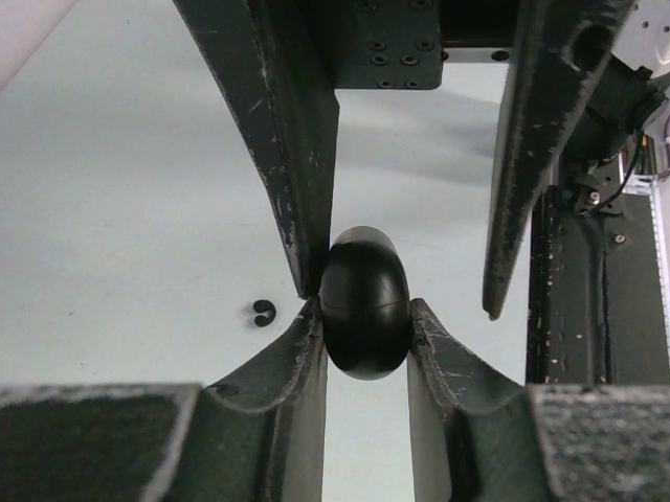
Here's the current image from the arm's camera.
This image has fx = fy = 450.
Of the two, the surface at (102, 211) and the surface at (379, 240), the one nearest the camera is the surface at (379, 240).
Measured from the camera, the charging case at (362, 298) is 0.11 m away.
Taking depth into account, the charging case at (362, 298) and the surface at (361, 340) are 0.01 m apart.
Along the camera's viewing axis, the surface at (653, 318) is 0.43 m out.
Along the camera's viewing axis, the surface at (621, 146) is 0.49 m out.
Measured from the camera, the surface at (66, 188) is 0.56 m away.
